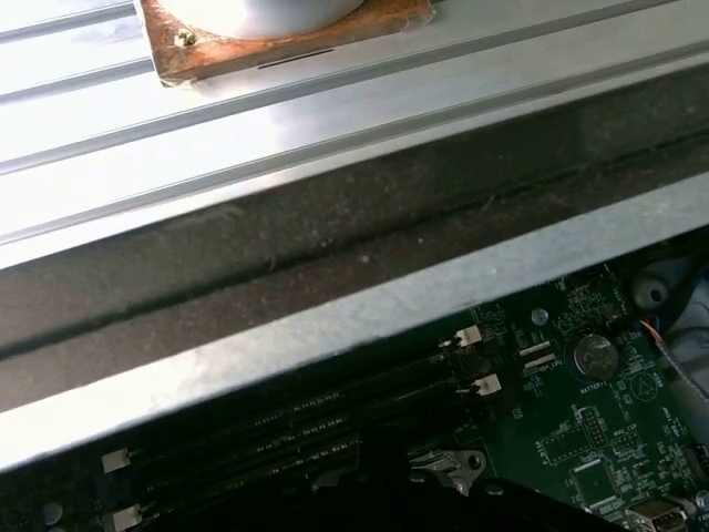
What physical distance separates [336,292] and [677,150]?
43 mm

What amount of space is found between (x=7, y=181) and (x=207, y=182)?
0.340ft

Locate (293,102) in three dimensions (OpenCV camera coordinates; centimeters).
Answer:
(-3.4, -9.4, 24.2)

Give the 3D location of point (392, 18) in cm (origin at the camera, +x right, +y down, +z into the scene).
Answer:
(2.2, -14.5, 24.9)

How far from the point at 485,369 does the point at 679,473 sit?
0.308 feet

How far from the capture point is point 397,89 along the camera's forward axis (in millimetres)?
247

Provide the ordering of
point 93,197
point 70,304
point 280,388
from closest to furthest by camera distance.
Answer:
1. point 70,304
2. point 280,388
3. point 93,197

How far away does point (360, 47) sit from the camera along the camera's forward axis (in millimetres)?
251

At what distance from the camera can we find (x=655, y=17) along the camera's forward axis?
0.887ft

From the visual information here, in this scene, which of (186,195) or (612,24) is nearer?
(186,195)

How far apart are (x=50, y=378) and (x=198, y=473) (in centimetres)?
15.2

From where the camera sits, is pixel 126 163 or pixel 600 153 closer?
pixel 600 153

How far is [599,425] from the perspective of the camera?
18.9 centimetres

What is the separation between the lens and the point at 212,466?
0.174 meters

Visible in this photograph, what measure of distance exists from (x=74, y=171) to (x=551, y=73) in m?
0.271

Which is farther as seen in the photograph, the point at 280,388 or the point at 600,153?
the point at 280,388

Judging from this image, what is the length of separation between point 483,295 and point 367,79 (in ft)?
0.755

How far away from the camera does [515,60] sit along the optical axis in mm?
256

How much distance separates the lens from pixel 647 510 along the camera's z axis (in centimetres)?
17.6

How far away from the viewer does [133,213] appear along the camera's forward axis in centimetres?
22.4

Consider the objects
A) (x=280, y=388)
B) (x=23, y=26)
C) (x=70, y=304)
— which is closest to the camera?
(x=70, y=304)

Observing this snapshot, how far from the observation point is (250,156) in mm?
233

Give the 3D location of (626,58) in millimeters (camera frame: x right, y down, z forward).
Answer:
(164, -129, 261)
